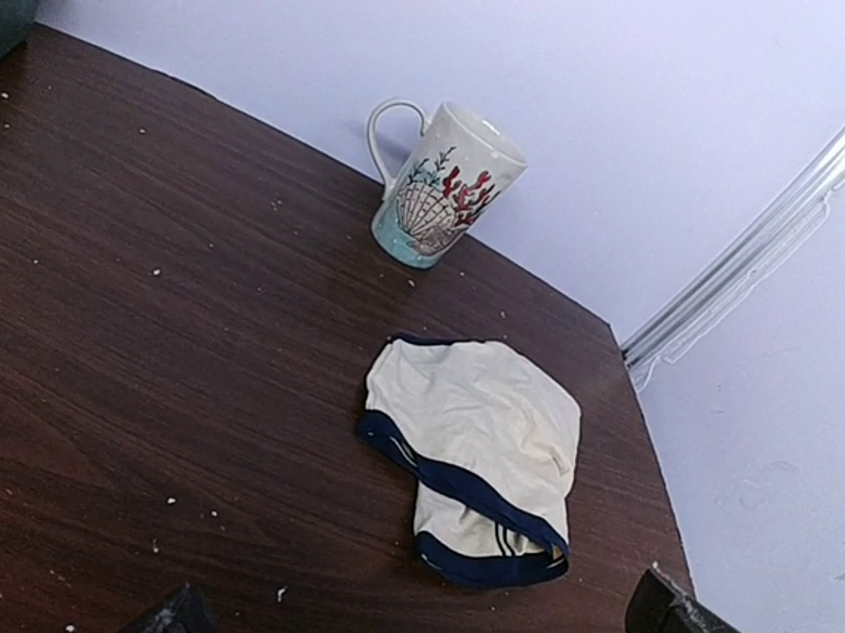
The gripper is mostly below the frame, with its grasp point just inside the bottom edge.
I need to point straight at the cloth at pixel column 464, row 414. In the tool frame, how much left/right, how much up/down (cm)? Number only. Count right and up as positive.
3.1, -8.7
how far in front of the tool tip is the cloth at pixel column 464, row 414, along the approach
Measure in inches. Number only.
9.1
